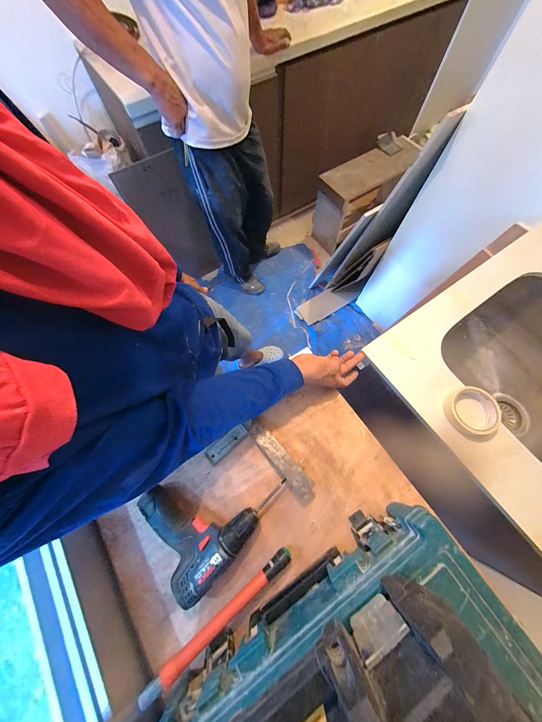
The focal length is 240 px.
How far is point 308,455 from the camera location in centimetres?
47.2

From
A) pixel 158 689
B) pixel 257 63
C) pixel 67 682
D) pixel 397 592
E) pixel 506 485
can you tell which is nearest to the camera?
pixel 397 592

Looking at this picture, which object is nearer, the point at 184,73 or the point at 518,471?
the point at 518,471

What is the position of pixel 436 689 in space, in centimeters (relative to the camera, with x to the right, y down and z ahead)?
(14.0, 27.9, 20.1)

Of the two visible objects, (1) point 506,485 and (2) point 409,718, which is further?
(1) point 506,485

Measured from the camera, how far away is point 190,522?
0.41m

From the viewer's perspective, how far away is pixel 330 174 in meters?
1.35

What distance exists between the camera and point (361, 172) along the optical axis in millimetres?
1343

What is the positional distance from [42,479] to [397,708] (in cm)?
36.1

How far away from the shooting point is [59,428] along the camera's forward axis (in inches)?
6.74

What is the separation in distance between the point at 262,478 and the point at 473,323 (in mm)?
825

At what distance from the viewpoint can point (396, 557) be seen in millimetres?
338

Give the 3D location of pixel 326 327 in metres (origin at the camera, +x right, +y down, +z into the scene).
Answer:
(0.357, -0.217, 1.512)

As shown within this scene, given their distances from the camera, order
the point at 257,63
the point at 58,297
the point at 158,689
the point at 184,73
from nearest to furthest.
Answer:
the point at 58,297, the point at 158,689, the point at 184,73, the point at 257,63

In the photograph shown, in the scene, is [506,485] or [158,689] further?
[506,485]

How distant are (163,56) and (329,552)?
1.22 meters

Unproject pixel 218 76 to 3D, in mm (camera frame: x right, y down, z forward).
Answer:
(-152, -816, 680)

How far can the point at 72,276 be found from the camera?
0.18 metres

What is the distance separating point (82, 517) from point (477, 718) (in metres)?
0.39

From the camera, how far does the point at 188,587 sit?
0.37 meters

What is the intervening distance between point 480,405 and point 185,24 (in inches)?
44.41

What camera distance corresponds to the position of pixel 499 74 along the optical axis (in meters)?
0.64

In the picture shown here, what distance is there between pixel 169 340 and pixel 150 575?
41.2 centimetres
